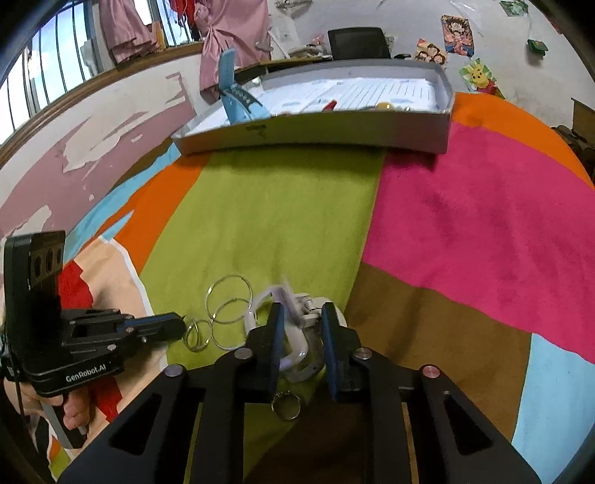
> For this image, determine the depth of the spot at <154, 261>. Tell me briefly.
The distance between the lens and the spot at <154, 261> is 0.21 m.
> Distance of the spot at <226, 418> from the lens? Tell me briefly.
Along the camera's viewing axis, the spot at <226, 418> is 0.05 m out.
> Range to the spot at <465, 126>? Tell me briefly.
From the lens, the spot at <465, 126> is about 0.15 m away.
